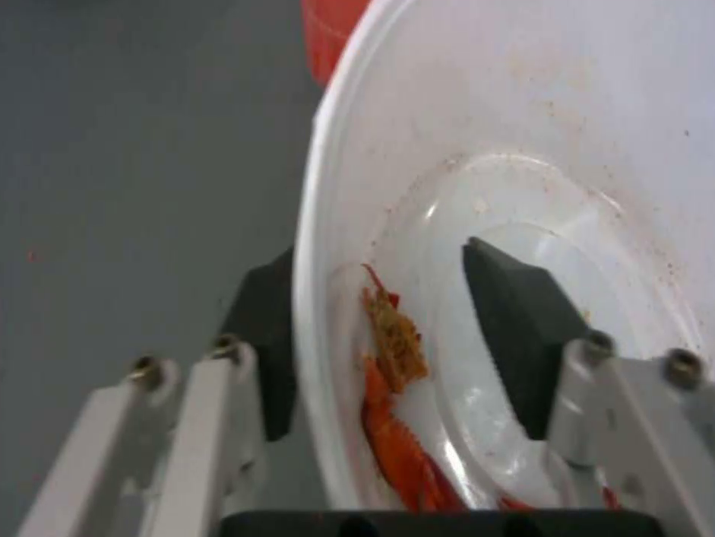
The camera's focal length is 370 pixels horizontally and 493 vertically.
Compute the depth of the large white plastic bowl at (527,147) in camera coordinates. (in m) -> 0.210 m
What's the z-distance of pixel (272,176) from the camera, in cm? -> 20.2 cm
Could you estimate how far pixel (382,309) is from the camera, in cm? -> 18.0 cm
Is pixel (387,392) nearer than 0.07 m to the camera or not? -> no
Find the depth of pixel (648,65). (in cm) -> 16.7 cm
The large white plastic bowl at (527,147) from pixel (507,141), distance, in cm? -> 1.3 cm
